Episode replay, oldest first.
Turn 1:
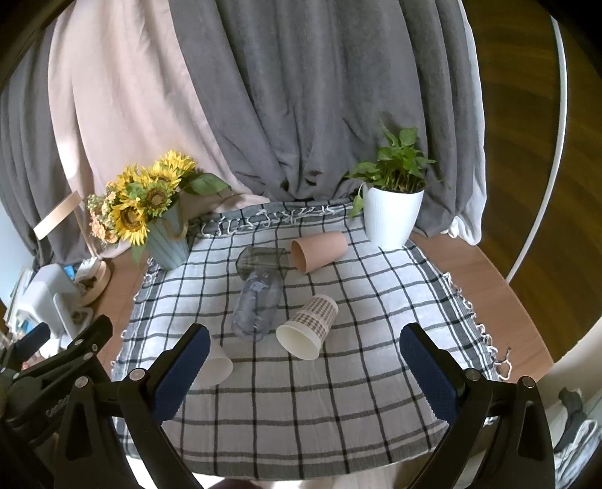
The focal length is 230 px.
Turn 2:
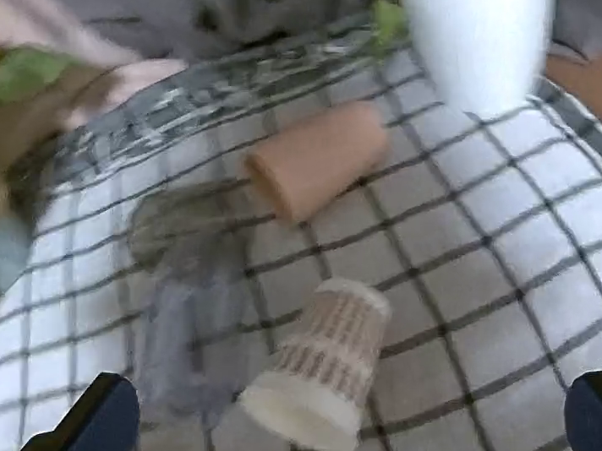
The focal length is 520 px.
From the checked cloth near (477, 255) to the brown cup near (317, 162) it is 14.1 centimetres.
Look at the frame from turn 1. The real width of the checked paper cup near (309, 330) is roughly 6.0 centimetres.
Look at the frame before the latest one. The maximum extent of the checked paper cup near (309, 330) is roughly 10.8 centimetres.
